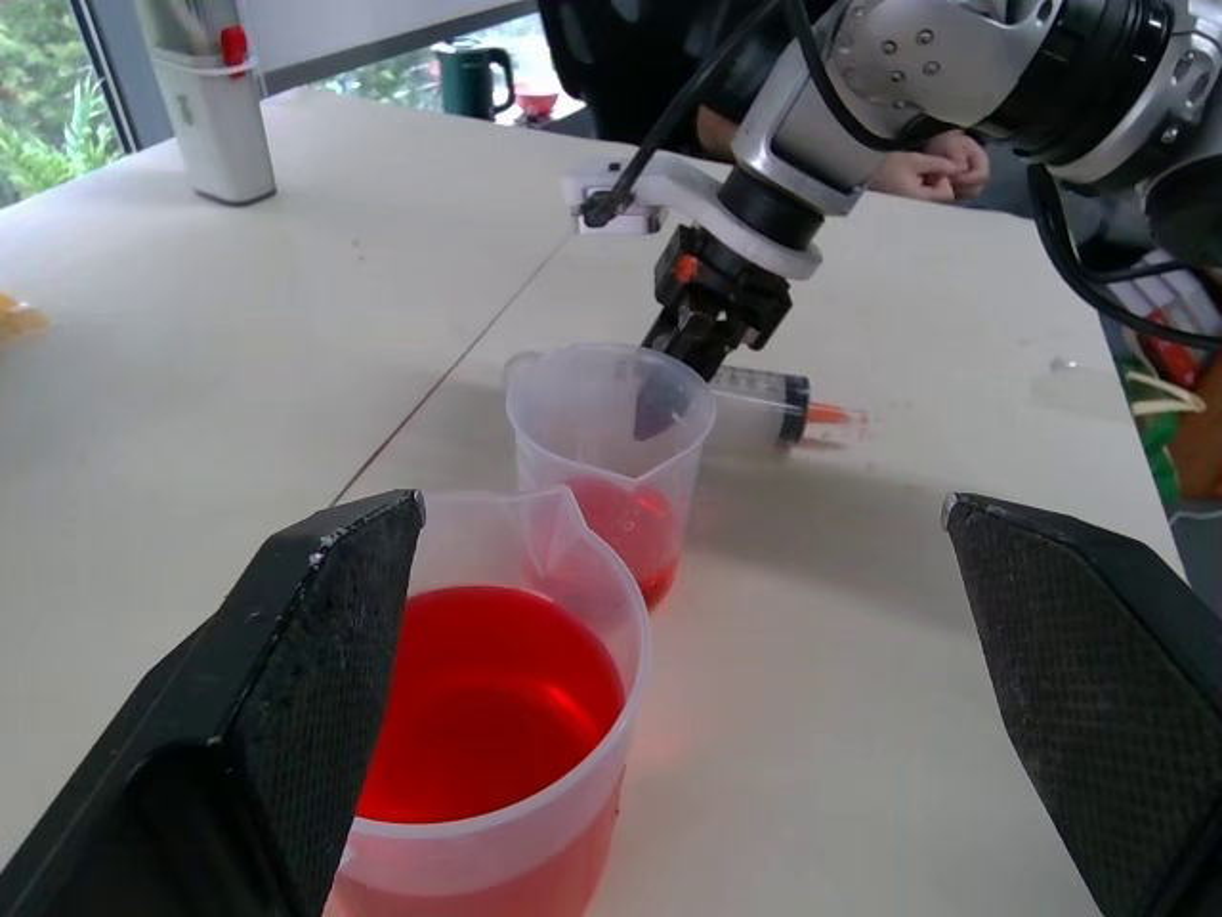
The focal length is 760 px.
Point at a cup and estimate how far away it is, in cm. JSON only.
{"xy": [634, 447], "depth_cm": 30.6}
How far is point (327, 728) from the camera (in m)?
0.07
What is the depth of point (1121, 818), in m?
0.07
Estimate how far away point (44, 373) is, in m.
0.39
